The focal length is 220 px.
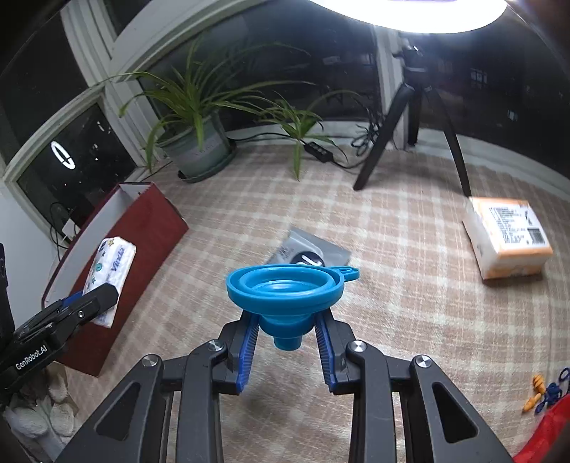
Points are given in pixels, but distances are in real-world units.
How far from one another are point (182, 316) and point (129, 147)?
62.5 cm

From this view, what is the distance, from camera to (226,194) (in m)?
0.36

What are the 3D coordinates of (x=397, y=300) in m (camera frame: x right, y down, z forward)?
(0.106, 0.051, 0.187)

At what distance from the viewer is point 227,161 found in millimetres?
424

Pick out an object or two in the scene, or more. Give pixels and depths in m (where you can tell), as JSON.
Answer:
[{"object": "blue collapsible funnel", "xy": [285, 289]}, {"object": "tripod", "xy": [410, 135], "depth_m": 0.290}, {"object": "orange-and-white tissue pack", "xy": [509, 237]}]

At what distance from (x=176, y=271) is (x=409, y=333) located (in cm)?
29.6

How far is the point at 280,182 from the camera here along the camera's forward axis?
33.8cm

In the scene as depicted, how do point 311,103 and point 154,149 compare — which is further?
point 154,149

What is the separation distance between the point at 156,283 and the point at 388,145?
44.3cm

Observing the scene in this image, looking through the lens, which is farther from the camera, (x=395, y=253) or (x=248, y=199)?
(x=248, y=199)

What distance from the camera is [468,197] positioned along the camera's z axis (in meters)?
0.22

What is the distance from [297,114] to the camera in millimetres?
299

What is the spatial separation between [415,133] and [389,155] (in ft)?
0.20

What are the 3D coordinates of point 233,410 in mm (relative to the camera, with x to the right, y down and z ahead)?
(-50, 155, 162)

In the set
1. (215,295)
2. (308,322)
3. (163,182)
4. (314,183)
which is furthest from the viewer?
(163,182)

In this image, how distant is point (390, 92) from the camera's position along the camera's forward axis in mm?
251

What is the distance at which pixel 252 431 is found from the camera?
0.478 feet

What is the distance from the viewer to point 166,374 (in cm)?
6.4
